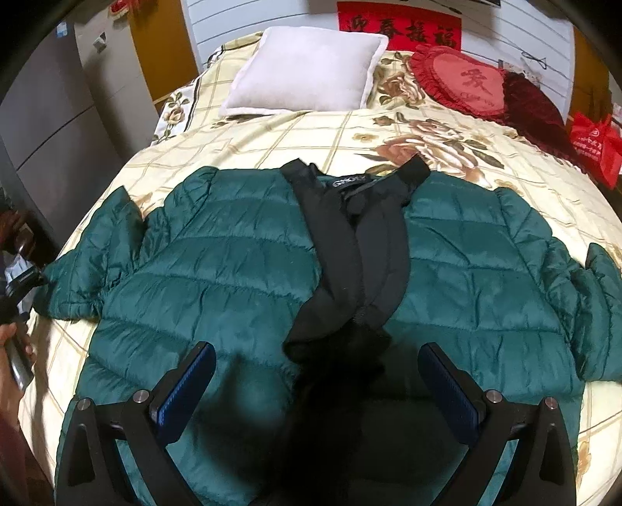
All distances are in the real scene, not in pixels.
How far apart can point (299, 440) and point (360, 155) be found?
0.353 m

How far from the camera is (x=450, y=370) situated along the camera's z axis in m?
0.078

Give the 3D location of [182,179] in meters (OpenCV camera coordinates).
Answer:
(-0.231, -0.168, 0.354)

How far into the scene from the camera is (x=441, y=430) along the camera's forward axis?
100 millimetres

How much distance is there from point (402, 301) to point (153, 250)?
242mm

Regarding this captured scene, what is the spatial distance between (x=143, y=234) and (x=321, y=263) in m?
0.215

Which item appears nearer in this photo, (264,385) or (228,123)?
(264,385)

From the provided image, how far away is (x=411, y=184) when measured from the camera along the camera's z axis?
0.215m

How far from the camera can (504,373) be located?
4.38 inches

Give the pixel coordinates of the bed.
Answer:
(311, 129)

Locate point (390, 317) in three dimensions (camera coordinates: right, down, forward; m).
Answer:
(0.050, 0.028, 0.149)

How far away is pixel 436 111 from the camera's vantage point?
57.2cm

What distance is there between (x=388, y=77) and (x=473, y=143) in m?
0.497

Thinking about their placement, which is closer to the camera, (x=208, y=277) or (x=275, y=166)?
(x=208, y=277)

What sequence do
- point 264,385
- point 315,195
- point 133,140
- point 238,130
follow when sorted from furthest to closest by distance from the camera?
point 133,140
point 238,130
point 315,195
point 264,385

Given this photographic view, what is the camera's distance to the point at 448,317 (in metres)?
0.144

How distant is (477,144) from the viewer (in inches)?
13.65

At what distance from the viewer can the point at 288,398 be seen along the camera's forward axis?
0.409 feet
